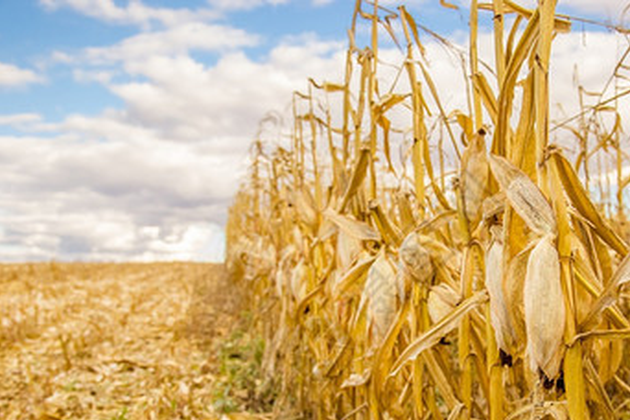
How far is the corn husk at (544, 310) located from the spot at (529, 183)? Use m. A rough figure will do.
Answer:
approximately 0.2 meters
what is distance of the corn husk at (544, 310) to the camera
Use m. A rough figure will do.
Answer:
approximately 1.4 meters
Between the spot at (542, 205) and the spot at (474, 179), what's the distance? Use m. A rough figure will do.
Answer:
approximately 0.3 meters
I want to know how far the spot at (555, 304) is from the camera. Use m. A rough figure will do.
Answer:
approximately 1.4 meters
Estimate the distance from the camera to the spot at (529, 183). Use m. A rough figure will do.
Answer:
approximately 1.5 meters
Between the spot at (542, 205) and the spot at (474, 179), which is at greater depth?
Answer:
the spot at (474, 179)
